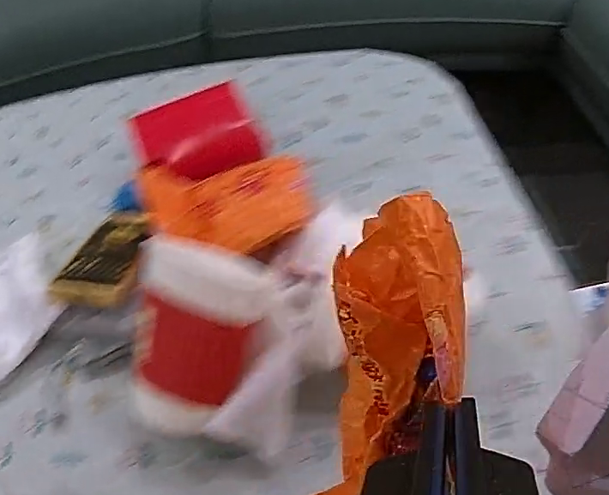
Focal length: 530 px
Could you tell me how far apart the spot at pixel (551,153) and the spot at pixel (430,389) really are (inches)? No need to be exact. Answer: Estimated: 44 in.
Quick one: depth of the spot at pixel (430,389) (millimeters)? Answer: About 127 mm.
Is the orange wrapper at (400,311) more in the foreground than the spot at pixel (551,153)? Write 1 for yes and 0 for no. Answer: 1
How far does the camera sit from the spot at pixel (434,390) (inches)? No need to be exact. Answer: The depth is 5 in.
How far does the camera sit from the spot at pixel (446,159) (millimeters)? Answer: Around 404 mm.
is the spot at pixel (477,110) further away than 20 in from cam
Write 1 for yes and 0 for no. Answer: 1
